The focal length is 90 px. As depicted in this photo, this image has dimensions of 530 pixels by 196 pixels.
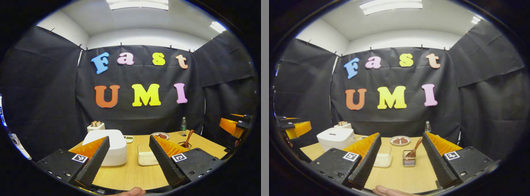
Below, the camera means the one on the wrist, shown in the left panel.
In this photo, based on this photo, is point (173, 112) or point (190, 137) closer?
point (190, 137)

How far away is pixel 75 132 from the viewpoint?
2.628 ft

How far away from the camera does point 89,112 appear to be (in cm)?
93.2

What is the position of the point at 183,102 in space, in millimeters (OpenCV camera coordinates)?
(637, 63, 906)

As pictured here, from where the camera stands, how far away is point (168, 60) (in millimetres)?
976

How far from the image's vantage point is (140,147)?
54.9cm

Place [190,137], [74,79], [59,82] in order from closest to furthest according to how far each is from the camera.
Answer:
[190,137], [59,82], [74,79]

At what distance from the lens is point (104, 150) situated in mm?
107

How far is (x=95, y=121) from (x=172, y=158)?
783mm

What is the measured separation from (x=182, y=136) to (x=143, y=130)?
17.48 inches

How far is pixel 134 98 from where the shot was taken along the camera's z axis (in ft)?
3.197

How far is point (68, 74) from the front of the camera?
2.629ft

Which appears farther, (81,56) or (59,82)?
(81,56)

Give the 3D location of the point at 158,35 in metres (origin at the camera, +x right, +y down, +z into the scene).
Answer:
(0.472, -1.195, 1.049)

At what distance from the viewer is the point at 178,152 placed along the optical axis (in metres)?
0.074

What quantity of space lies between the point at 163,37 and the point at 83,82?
1468 millimetres

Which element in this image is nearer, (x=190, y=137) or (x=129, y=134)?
(x=190, y=137)

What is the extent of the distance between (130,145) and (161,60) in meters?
1.131

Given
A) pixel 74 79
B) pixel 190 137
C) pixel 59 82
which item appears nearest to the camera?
pixel 190 137

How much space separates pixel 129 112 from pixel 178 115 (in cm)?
59.6

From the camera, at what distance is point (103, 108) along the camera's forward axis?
95.5 centimetres

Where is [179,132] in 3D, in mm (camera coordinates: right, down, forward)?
(531, 428, 758)

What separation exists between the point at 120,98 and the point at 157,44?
3.479ft
